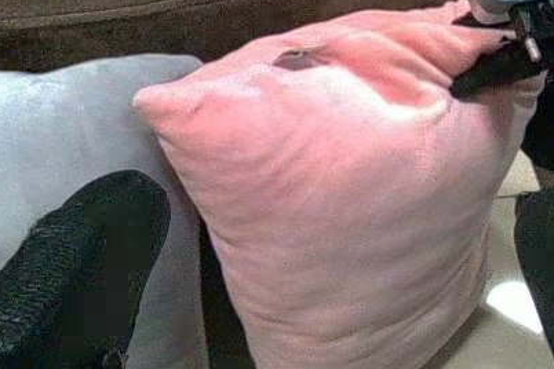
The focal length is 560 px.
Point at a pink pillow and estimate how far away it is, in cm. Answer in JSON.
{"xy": [342, 181], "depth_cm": 31.9}
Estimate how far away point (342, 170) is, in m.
0.32
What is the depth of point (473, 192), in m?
0.36
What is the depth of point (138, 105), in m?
0.30
